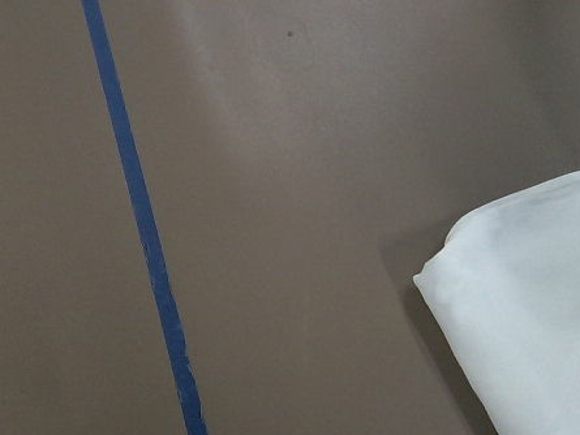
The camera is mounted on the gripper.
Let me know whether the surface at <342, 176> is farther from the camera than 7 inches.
Yes
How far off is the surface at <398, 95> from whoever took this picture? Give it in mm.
402 millimetres
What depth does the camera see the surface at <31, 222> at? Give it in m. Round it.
0.33 metres
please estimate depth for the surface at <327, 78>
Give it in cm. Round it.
40 centimetres
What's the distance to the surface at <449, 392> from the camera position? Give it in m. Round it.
0.34 metres
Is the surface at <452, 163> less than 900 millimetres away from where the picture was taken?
Yes
